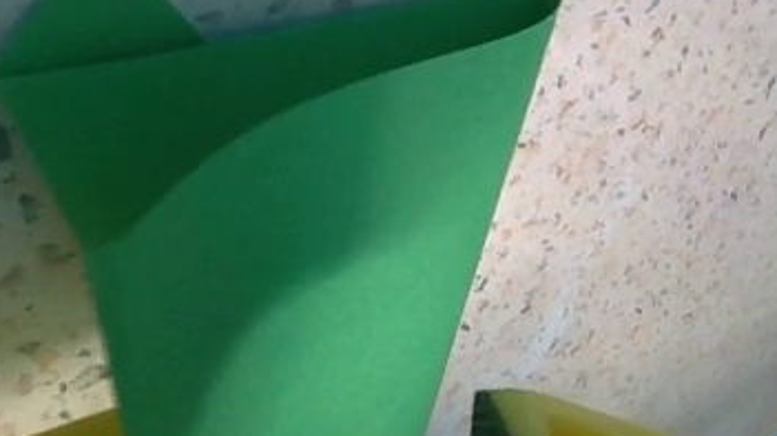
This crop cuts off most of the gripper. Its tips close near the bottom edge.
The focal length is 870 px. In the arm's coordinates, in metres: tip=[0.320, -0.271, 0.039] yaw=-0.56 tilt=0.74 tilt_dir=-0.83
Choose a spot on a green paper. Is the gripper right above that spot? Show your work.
Green paper: pixel (280, 195)
Where the gripper would land: (291, 365)
Gap right in the picture: about 0.002 m
Gap up in the picture: about 0.024 m
Picture right, in the arm's axes = (cos(yaw), sin(yaw)) = (cos(-0.56), sin(-0.56)) = (0.847, -0.531)
Picture up, in the arm's axes = (-sin(yaw), cos(yaw)) = (0.531, 0.847)
Move = gap right * picture right + gap up * picture up = 0.002 * (0.847, -0.531) + 0.024 * (0.531, 0.847) = (0.014, 0.019) m
Target = tip + move = (0.320, -0.271) + (0.014, 0.019) = (0.334, -0.252) m
Length of the move = sqrt(0.014^2 + 0.019^2) = 0.024 m
Lined up (within 0.02 m)? 0.024 >= 0.02, so no
